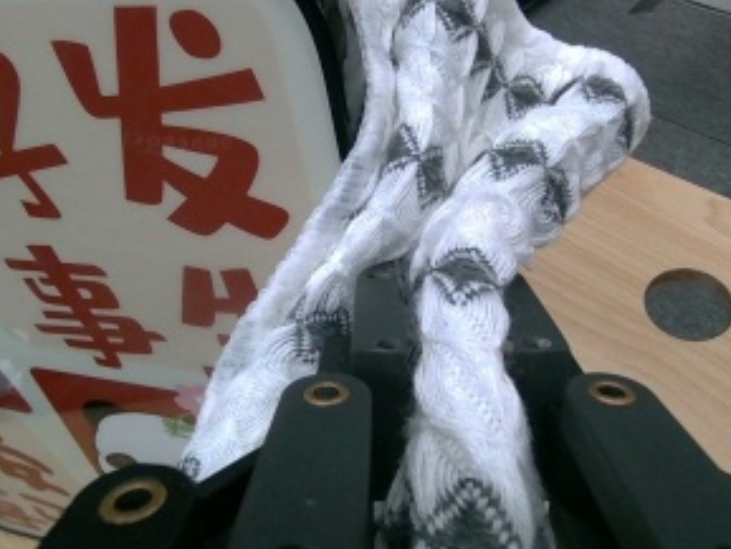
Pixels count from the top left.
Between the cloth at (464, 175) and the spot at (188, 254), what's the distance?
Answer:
3.0 inches
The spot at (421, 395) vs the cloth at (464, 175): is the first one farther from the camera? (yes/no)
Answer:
No
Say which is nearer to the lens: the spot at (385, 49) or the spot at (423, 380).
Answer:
The spot at (423, 380)
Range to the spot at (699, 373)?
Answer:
11.7 inches
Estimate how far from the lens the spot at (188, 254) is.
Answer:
5.5 inches
